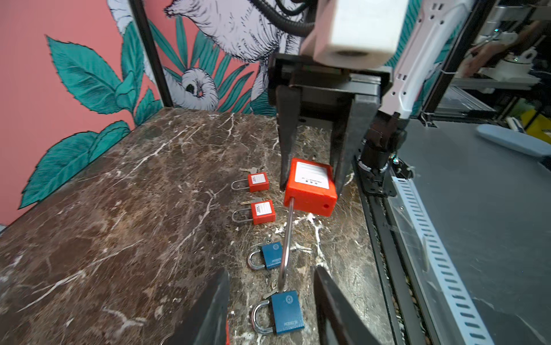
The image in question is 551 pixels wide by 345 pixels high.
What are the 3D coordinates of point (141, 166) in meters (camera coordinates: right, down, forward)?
(-0.346, 0.000, 0.522)

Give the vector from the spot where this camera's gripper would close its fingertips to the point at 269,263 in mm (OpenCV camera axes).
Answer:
(1, 100, 227)

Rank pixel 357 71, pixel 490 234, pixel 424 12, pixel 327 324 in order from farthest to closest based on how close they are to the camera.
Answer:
1. pixel 490 234
2. pixel 424 12
3. pixel 357 71
4. pixel 327 324

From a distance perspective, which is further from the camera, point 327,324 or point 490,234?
point 490,234

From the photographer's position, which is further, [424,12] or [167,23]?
[167,23]

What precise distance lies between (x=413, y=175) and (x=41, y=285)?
769mm

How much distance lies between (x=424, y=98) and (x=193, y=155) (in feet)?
2.620

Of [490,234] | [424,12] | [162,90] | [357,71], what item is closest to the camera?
[357,71]

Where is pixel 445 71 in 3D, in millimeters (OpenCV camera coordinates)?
(560, -281, 612)

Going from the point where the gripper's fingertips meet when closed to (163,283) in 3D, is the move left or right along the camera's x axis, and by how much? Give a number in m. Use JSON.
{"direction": "left", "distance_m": 0.170}

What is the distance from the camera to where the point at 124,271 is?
0.324 meters

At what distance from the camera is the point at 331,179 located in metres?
0.161

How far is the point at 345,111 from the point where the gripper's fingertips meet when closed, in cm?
13.5

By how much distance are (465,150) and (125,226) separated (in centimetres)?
89.5

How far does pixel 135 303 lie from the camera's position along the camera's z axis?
290 millimetres

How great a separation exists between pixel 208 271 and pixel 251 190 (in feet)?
0.585

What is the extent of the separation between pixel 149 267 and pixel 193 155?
29.7 centimetres

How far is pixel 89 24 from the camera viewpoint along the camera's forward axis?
0.532 m

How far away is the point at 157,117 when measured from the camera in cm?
72.6

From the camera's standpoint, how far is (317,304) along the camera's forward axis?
0.293 ft

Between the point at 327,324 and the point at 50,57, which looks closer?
the point at 327,324

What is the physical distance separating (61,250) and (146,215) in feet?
0.454

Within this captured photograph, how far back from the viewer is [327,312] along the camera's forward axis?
0.074 metres

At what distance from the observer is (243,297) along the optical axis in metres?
0.298

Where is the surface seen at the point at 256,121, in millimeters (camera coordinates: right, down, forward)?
(-47, -151, 702)

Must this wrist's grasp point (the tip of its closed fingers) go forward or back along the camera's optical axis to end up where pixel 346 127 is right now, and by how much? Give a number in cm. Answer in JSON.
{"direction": "forward", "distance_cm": 6.0}

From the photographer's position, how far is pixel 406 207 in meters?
0.418
